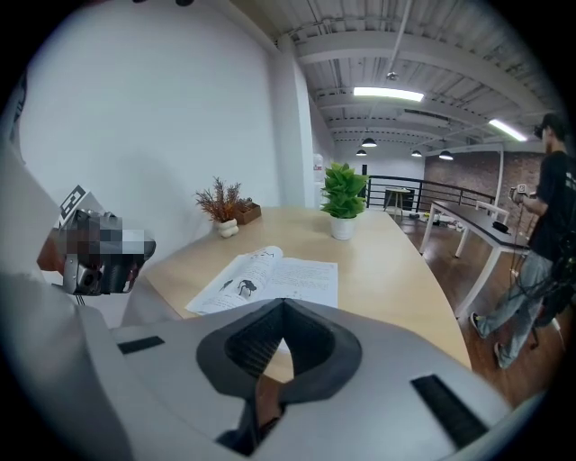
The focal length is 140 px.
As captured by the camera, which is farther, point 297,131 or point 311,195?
point 311,195

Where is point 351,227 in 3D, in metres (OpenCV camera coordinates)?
(0.253, -0.019, 0.497)

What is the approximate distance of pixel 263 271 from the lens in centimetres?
32.4

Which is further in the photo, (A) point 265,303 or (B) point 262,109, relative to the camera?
(B) point 262,109

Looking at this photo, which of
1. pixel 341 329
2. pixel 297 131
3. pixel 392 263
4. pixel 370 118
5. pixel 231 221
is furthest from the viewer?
pixel 370 118

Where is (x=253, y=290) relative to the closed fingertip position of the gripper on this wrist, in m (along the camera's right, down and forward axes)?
(-0.062, 0.071, 0.166)

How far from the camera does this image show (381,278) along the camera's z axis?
310 mm

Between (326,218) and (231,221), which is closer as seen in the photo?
(231,221)

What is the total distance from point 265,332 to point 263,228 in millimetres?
652

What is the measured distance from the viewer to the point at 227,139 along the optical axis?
0.75 metres

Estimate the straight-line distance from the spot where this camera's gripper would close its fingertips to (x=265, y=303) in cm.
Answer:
1.3

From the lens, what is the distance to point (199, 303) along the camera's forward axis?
0.28 m

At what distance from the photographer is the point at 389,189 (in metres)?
2.67

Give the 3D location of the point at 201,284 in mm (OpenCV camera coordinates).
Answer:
(-250, 155, 349)

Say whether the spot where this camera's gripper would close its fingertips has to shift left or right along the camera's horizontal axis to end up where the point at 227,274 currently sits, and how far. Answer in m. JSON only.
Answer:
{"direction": "left", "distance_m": 0.172}

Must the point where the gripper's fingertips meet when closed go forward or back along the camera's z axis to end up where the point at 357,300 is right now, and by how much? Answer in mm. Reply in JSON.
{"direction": "forward", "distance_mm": 160}

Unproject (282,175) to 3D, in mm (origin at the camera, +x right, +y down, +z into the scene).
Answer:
(-44, -647, 1473)

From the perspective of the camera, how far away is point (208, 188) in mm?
700

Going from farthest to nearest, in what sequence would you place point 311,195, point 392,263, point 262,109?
point 311,195, point 262,109, point 392,263

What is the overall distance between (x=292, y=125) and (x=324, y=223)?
1.23 meters

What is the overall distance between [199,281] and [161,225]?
14.48 inches

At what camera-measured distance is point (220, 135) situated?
2.282ft

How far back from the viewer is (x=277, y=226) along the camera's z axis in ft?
2.36

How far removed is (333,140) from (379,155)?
185.6 centimetres

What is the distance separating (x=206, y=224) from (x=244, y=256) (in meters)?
0.41

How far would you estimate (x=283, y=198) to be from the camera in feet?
5.16

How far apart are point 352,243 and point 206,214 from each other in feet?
2.48
